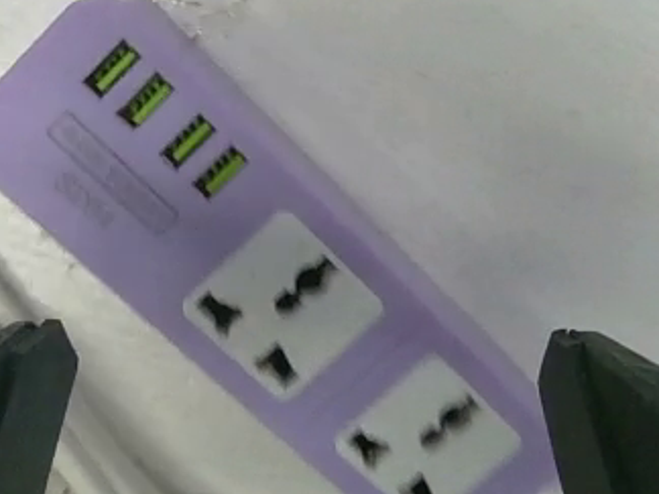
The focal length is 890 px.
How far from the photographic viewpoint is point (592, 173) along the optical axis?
0.229 metres

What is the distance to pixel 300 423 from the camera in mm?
210

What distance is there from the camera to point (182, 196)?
19.1 cm

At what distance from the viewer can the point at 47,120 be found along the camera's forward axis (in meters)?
0.184

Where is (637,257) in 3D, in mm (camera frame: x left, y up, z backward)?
(-82, -3, -237)

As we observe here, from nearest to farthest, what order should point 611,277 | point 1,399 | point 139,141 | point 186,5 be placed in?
point 1,399
point 139,141
point 186,5
point 611,277

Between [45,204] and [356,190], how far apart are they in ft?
0.253

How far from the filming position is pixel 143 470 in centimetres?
24.3

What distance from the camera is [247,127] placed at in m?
0.188

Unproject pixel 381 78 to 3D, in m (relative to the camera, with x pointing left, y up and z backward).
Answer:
(-0.013, 0.042, -0.217)

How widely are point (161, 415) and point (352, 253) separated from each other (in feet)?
0.260

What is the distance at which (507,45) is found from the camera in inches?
8.56

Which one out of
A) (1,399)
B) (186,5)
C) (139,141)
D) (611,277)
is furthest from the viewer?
(611,277)

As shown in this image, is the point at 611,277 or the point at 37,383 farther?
the point at 611,277

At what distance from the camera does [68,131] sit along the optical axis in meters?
0.185

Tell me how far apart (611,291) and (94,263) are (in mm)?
136

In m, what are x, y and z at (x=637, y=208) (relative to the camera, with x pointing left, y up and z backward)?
(-0.081, 0.010, -0.233)

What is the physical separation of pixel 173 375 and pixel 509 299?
0.092 meters

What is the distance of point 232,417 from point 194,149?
86mm

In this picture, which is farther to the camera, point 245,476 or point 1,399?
point 245,476

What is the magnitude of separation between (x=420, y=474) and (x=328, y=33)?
10.9 cm

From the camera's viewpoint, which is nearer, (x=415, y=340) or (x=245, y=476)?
(x=415, y=340)

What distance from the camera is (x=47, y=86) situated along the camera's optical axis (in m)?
0.182
